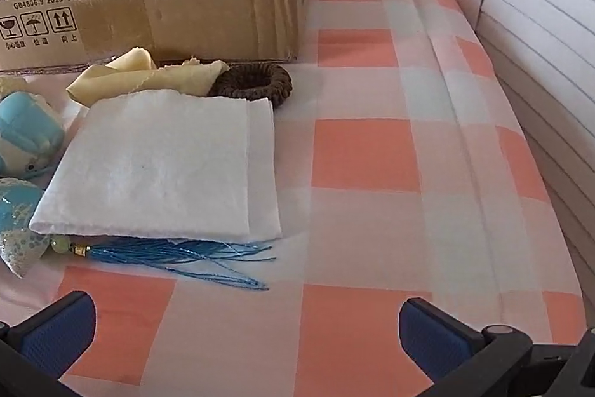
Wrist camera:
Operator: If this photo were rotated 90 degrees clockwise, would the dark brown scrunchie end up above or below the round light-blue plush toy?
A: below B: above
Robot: A
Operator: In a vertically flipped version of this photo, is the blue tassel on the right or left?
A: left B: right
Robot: A
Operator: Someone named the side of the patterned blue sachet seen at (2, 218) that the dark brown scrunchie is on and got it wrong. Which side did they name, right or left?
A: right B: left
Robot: B
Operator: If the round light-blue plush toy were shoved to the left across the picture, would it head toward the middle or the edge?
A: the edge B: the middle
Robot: A
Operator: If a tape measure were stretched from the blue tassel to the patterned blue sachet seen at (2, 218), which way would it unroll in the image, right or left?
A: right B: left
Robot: B
